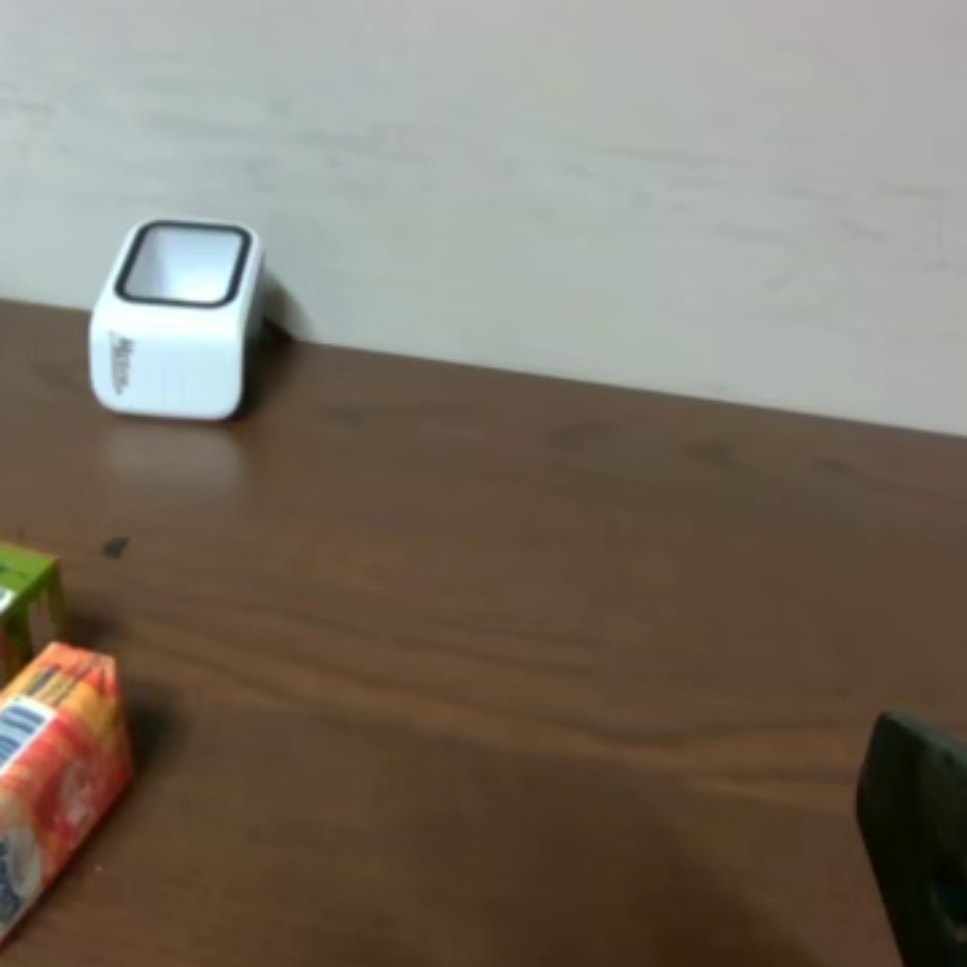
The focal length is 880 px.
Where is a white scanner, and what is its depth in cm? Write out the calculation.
Pixel: (175, 323)
Edge pixels: (96, 311), (257, 325)
Apparent size = √((257 − 96)² + (325 − 311)²) = 162 px
True size ≈ 9.0 cm
Distance = focal length × true size ÷ apparent size = 880 × 9.0 ÷ 162 = 48.9 cm
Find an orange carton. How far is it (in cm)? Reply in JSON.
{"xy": [49, 734], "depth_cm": 23.9}
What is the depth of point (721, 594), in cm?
40.5
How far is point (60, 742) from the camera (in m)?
0.242
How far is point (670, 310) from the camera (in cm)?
57.0
